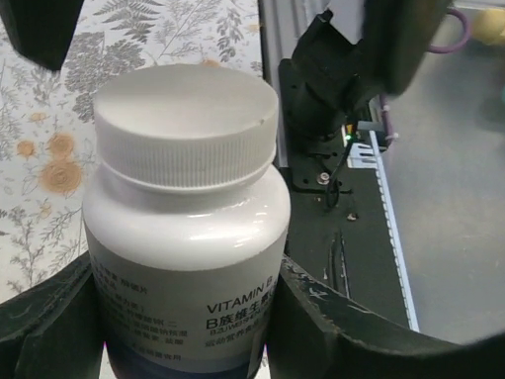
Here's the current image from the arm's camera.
Looking at the picture, what's the actual width of the white cap at (185, 117)?
Answer:
Around 36 mm
how far away is the white bottle at (185, 207) from the white cap at (185, 117)
Answer:
Around 17 mm
Say the depth of the white bottle at (185, 207).
Answer:
Around 84 mm
